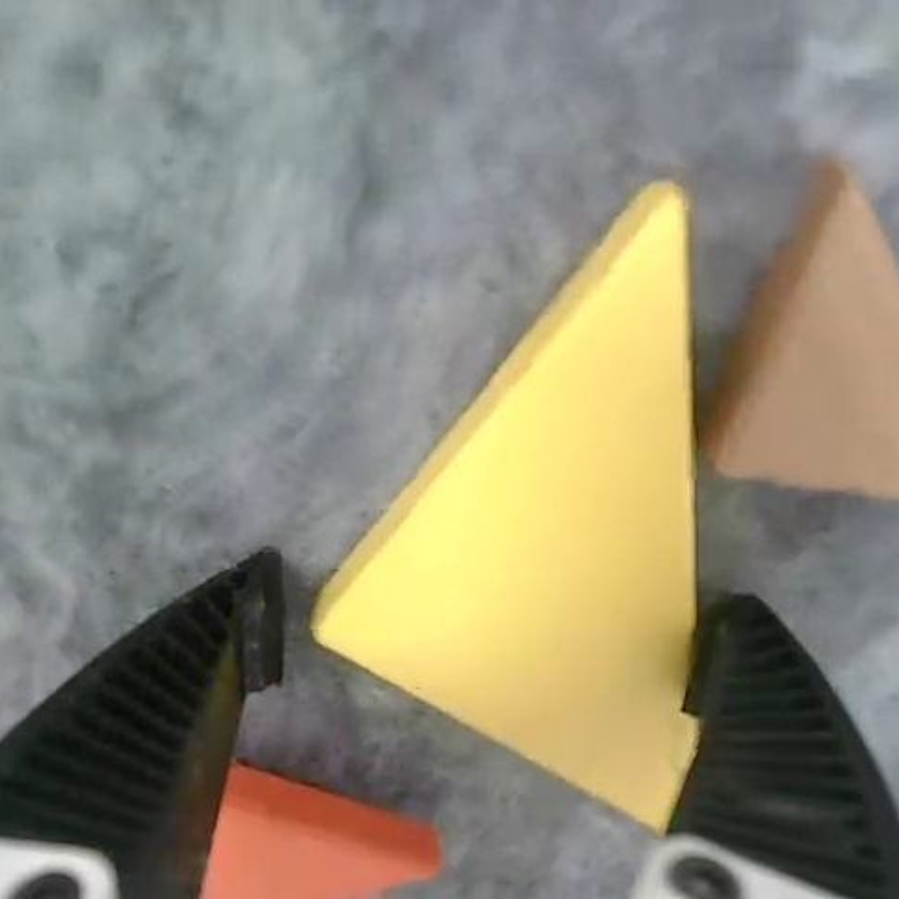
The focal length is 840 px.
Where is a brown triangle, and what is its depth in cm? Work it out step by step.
Pixel: (825, 375)
Edges: (812, 195), (812, 489)
Span in the image = 489 - 195 = 294 px
Actual span ≈ 3.4 cm
Distance from the camera = focal length * actual span / span in the image = 840 * 3.4 / 294 = 9.7 cm
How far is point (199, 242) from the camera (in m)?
0.097
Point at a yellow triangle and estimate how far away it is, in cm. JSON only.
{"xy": [549, 542], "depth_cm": 10.4}
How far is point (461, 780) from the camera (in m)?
0.132
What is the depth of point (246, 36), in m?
0.087
